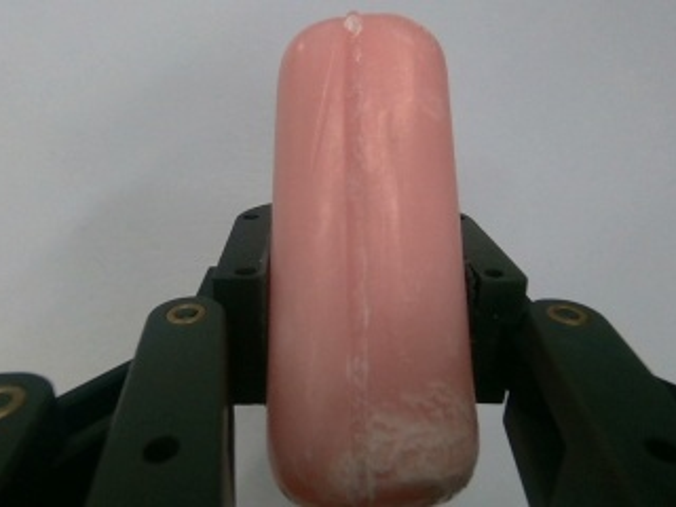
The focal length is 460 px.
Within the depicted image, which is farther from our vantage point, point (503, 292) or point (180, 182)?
point (180, 182)

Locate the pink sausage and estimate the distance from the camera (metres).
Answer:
(364, 263), 0.073 metres

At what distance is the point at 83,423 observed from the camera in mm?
67

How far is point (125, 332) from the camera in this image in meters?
0.15

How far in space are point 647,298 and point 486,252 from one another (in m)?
0.12

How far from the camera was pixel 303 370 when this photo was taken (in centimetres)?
7.1

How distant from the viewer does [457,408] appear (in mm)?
69

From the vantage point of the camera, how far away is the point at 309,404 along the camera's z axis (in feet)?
0.23

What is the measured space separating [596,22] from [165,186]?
20.5 cm

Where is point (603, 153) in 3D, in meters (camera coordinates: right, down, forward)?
(0.110, -0.042, 0.194)

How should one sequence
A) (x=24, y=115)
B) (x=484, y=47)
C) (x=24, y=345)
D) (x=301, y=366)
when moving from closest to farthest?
(x=301, y=366), (x=24, y=345), (x=24, y=115), (x=484, y=47)

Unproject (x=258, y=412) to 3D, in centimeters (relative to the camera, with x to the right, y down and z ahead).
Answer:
(-2.5, 5.1, 14.5)

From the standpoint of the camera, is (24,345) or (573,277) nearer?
(24,345)

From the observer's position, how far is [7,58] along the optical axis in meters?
0.18

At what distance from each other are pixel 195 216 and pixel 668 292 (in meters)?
0.18

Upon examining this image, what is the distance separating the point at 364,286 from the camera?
7.2 centimetres

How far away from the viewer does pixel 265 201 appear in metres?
0.17

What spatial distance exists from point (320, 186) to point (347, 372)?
0.03 meters
